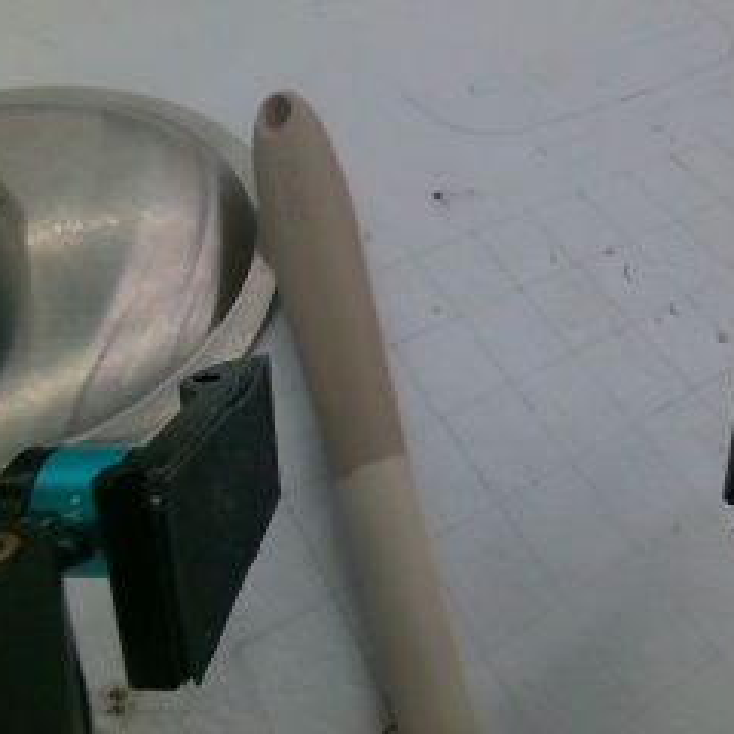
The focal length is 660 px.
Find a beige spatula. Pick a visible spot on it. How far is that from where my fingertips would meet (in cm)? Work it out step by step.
Where the fingertips would meet: pixel (498, 404), depth ≈ 11.2 cm
Beige spatula: pixel (344, 399), depth ≈ 14.7 cm
Forward = object depth - fingertip depth = 14.7 - 11.2 = 3.5 cm
Right of the fingertips ≈ -3.1 cm
Down from the fingertips ≈ 0.1 cm
Total distance = √(forward² + right² + down²) = √(3.5² + (-3.1)² + 0.1²) = 4.7 cm
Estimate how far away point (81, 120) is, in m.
0.198
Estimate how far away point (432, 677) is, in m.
0.119
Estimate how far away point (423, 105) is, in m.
0.228
